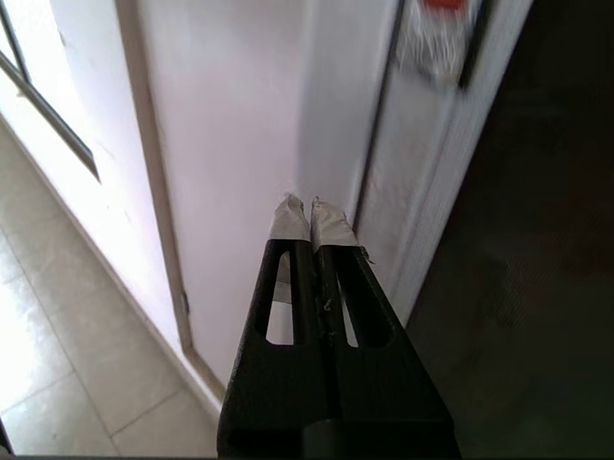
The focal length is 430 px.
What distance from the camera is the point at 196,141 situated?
65.2 cm

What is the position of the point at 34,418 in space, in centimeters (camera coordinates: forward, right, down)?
(134.4, -90.9, 63.0)

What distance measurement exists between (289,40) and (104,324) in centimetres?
153.0

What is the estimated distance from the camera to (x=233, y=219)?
0.691 meters

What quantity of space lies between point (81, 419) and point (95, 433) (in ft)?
0.254

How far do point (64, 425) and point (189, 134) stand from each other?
47.97 inches

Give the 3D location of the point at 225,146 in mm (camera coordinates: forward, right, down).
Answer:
(603, -118, -119)

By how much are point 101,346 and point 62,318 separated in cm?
22.0

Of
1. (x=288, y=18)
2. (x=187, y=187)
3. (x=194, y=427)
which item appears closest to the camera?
(x=288, y=18)

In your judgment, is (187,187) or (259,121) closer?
(259,121)

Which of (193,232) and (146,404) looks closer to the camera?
(193,232)

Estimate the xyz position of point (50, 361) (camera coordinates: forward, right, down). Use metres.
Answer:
(1.488, -0.942, 0.485)

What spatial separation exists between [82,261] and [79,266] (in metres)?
0.025

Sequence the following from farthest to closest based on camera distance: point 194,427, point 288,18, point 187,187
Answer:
point 194,427
point 187,187
point 288,18

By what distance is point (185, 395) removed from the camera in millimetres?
1454

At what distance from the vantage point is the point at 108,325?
161.3cm

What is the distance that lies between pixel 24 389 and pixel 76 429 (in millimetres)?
261

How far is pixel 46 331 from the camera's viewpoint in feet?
5.143

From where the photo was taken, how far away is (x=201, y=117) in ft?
2.003

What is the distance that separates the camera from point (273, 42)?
0.442 m

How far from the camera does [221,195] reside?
0.680m

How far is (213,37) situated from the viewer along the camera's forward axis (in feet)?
1.661
